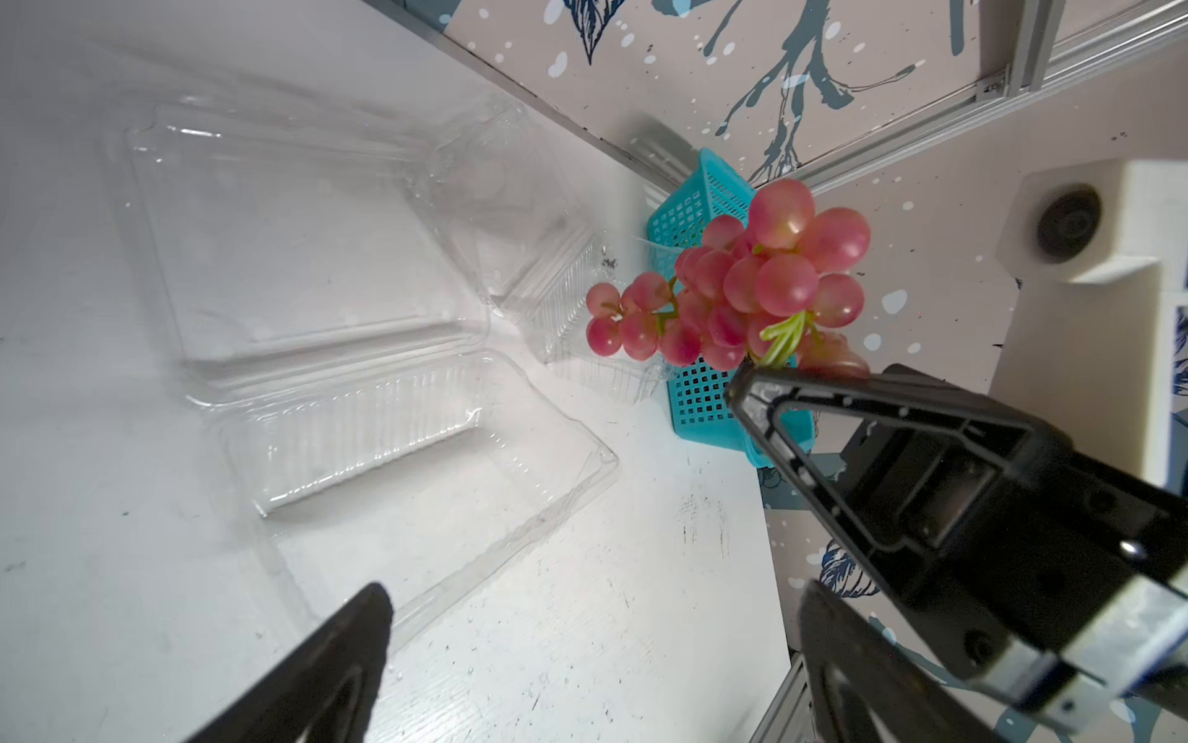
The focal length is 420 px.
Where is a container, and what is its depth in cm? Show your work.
Position in the image: (406, 465)
Endpoints: (203, 408), (449, 258)
Size in pixels = √((449 - 203)² + (408 - 258)²) = 288 px
True size ≈ 17.2 cm
Depth = focal length · true size / size in pixels = 420 · 17.2 / 288 = 25.1 cm
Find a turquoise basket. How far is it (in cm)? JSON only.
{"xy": [707, 421], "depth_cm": 47.7}
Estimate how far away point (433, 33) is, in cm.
37.4
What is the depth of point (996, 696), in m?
0.110
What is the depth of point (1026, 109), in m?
0.538
